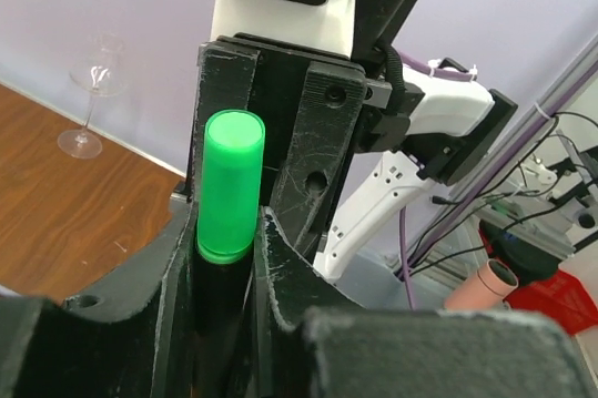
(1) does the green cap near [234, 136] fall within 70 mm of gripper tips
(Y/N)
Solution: Y.
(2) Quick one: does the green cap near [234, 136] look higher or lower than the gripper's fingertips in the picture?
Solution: Higher.
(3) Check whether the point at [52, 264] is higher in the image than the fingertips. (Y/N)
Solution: N.
